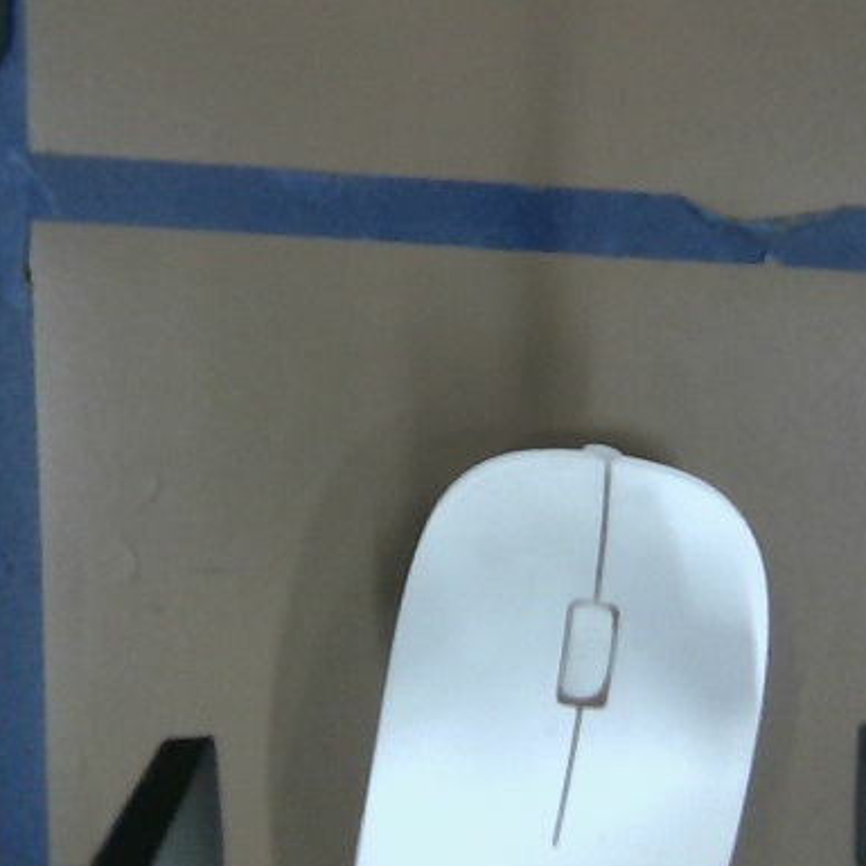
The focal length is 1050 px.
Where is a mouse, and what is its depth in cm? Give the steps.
Pixel: (580, 648)
Edge pixels: (389, 666), (756, 728)
Size in the image = sqrt((756 - 389)^2 + (728 - 666)^2) = 372 px
Physical size ≈ 5.6 cm
Depth = focal length * physical size / size in the image = 1050 * 5.6 / 372 = 15.8 cm
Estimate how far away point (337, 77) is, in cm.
15.0
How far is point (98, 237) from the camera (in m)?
0.155
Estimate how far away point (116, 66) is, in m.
0.149
